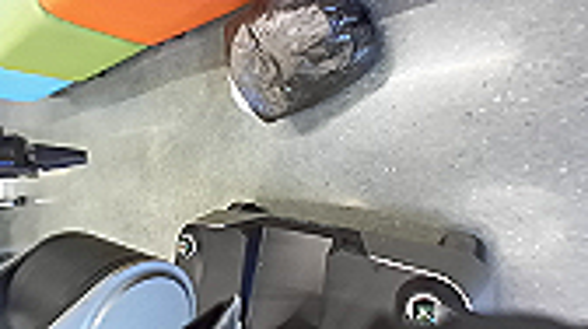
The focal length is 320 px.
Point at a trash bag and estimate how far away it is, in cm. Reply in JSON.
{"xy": [306, 43], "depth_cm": 68.3}
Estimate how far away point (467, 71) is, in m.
0.676
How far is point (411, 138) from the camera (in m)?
0.736
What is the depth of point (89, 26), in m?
0.976
